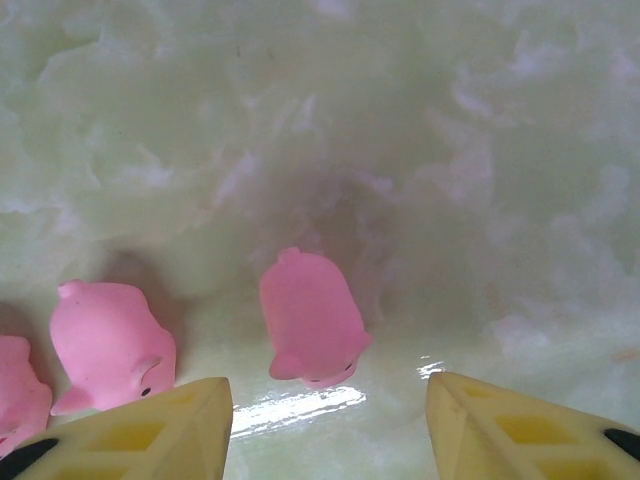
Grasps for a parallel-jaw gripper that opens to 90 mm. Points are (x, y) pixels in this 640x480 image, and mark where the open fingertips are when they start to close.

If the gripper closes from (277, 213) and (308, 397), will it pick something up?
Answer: No

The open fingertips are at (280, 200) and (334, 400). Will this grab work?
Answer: No

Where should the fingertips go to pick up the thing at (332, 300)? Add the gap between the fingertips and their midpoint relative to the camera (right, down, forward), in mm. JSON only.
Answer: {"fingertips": [[232, 304], [399, 301]], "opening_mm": 59, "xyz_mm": [-2, 22, 137]}

